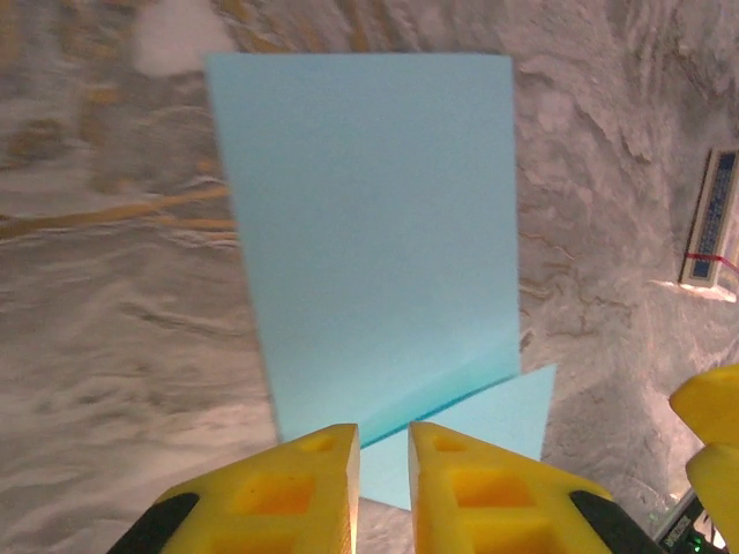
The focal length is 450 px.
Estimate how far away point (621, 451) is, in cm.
26.7
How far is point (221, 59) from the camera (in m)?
0.092
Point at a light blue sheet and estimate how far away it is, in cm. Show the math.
Position in the image: (371, 164)
Edge pixels: (360, 56), (368, 445)
Span in the image = √((368 − 360)² + (445 − 56)²) = 389 px
Real span ≈ 11.0 cm
Distance = focal length × real span / span in the image = 450 × 11.0 / 389 = 12.7 cm
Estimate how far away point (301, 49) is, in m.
0.103
